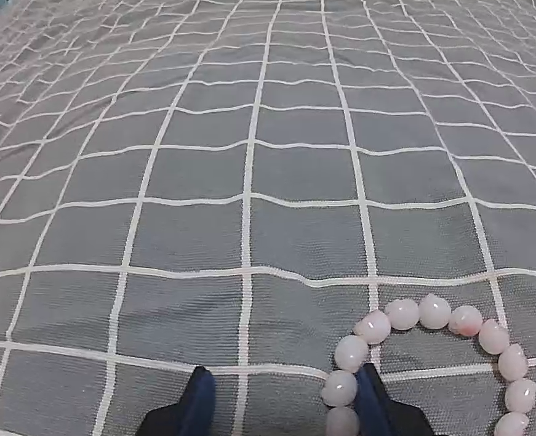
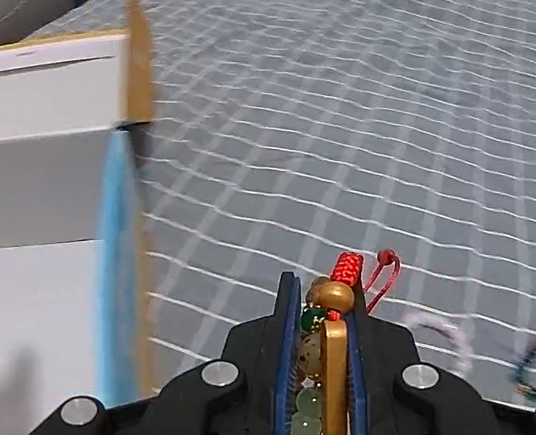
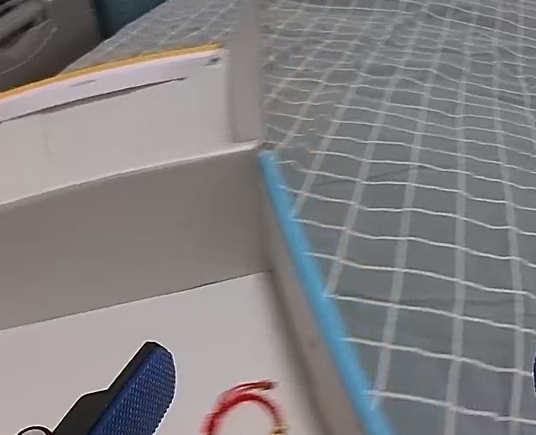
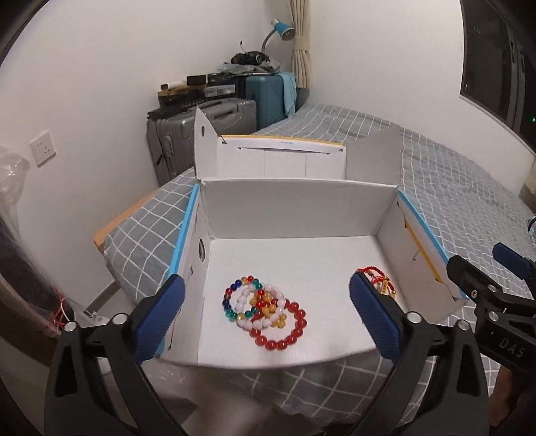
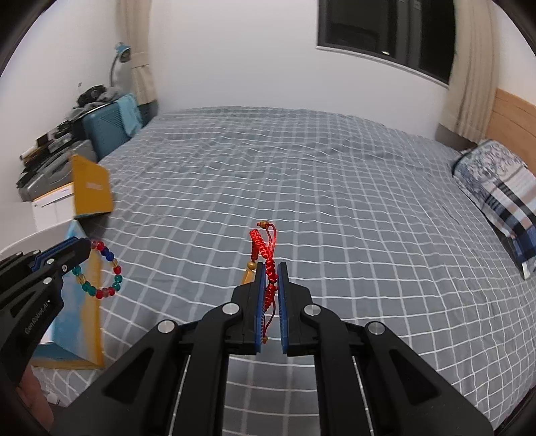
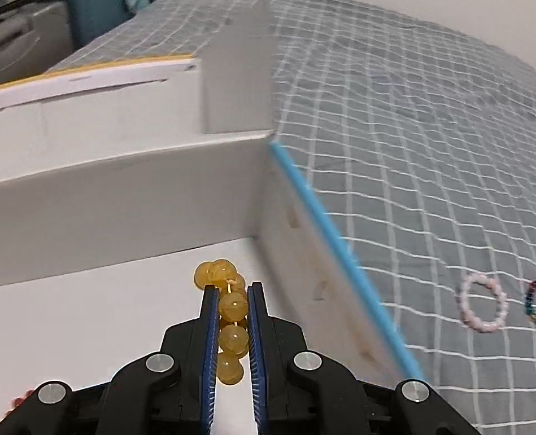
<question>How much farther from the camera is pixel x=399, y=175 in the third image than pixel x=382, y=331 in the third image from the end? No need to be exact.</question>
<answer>37 centimeters</answer>
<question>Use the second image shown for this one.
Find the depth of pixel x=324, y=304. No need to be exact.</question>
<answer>11 centimeters</answer>
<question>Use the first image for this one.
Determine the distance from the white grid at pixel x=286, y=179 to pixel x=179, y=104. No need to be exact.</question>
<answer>10 centimeters</answer>
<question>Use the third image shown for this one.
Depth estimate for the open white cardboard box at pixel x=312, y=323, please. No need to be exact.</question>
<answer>20 centimeters</answer>
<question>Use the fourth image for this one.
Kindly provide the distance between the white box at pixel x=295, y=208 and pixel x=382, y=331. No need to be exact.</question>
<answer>26 centimeters</answer>
